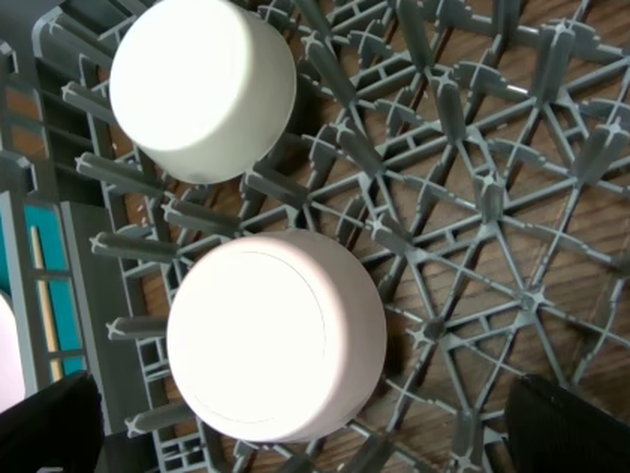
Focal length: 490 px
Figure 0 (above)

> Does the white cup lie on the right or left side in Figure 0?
Left
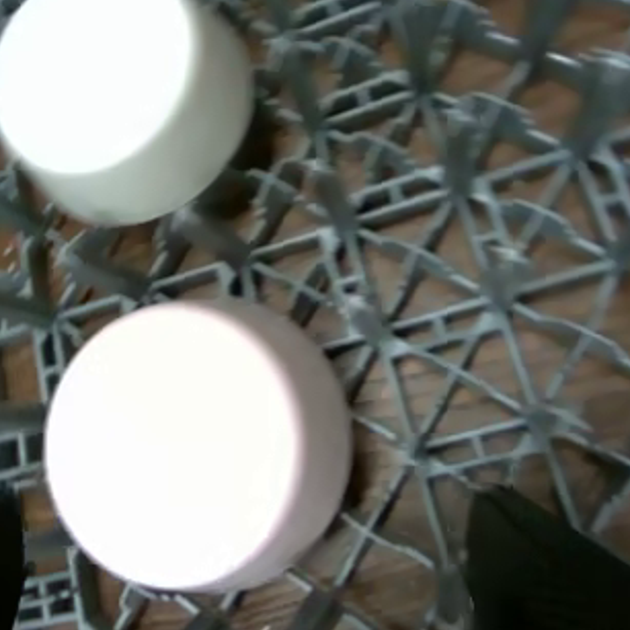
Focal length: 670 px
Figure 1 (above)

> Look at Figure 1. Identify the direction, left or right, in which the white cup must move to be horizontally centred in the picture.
Right
